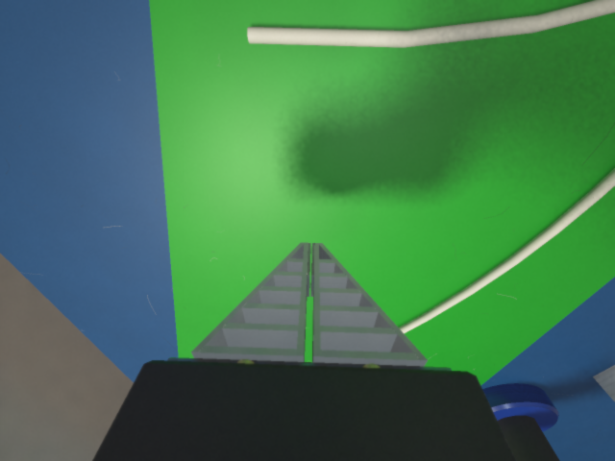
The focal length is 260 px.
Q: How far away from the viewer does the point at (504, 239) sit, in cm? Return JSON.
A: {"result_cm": 17.6}
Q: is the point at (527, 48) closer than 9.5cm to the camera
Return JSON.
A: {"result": false}
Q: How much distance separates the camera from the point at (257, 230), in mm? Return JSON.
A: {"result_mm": 181}
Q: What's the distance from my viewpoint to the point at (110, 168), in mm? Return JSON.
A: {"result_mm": 161}
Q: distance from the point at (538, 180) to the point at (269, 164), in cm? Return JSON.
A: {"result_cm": 16.1}
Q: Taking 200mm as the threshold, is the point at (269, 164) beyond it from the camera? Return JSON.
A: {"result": false}
